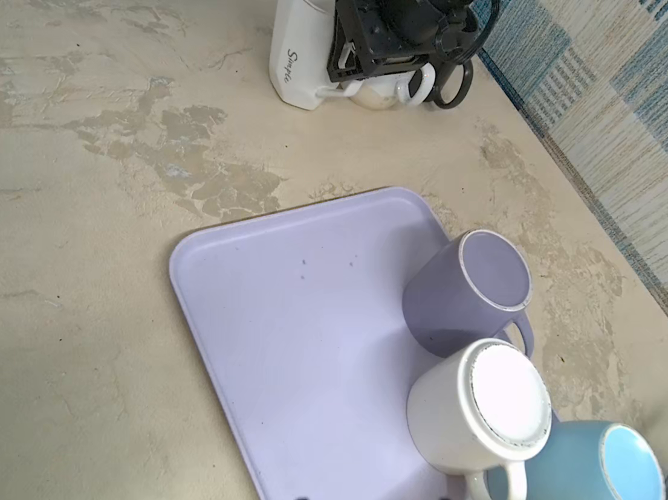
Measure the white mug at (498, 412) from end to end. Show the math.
Actual span ≈ 10.2 cm
Edges: (444, 472), (537, 372)
Span in pixels = √((537 − 444)² + (472 − 372)²) = 137 px
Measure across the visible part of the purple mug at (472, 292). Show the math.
Actual span ≈ 11.2 cm
Edges: (402, 293), (530, 292)
Span in pixels = √((530 − 402)² + (293 − 292)²) = 128 px
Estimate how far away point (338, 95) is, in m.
0.465
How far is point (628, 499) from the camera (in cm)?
26.1
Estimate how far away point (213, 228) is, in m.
0.328
